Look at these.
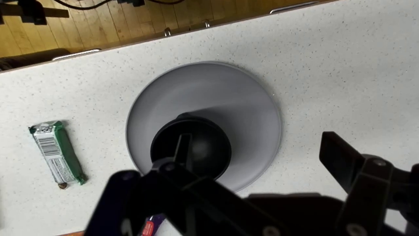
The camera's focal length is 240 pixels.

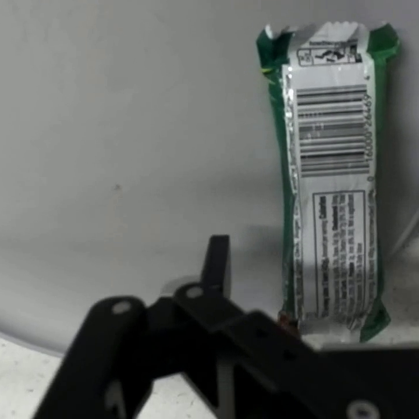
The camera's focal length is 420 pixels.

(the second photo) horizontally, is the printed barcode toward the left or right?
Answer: Right.
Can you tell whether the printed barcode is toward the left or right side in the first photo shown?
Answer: Left.
